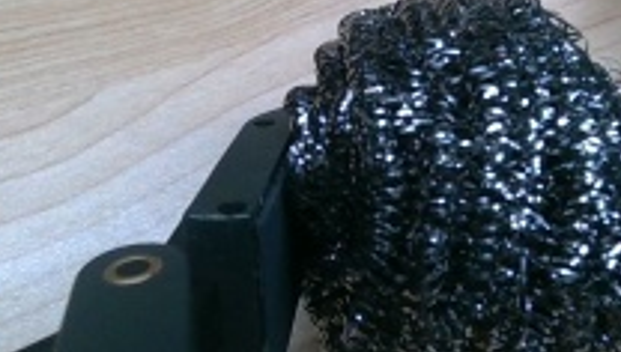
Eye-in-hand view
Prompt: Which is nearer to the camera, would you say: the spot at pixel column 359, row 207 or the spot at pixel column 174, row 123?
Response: I'd say the spot at pixel column 359, row 207.

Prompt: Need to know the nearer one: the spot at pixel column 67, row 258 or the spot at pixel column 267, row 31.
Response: It's the spot at pixel column 67, row 258.

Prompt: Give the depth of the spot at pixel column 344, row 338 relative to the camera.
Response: The depth is 0.08 metres.

